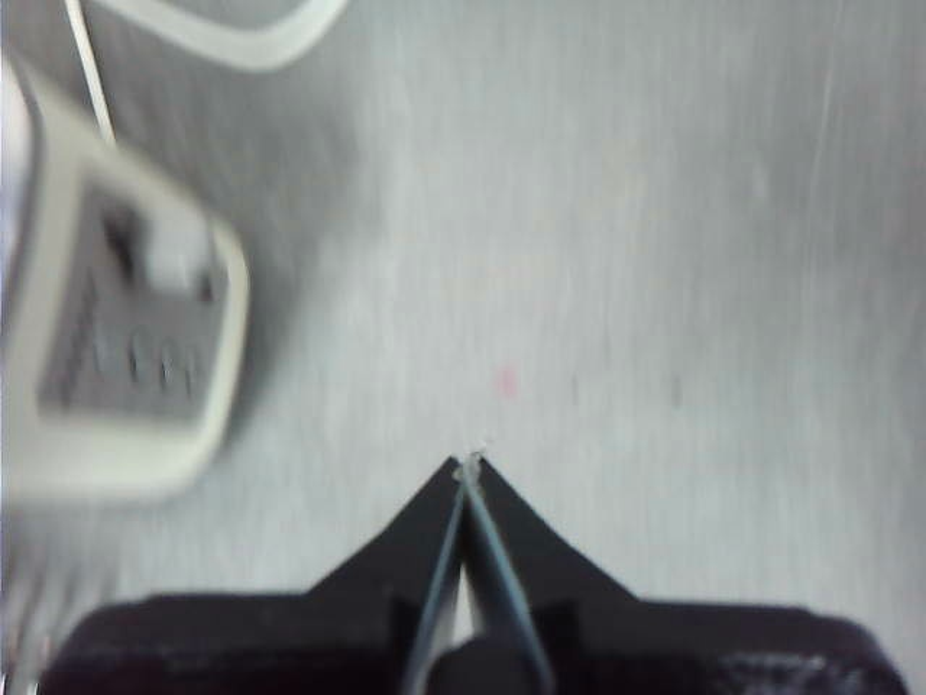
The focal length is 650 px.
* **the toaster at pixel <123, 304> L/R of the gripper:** Left.
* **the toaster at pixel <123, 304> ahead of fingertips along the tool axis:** 4.7 in.
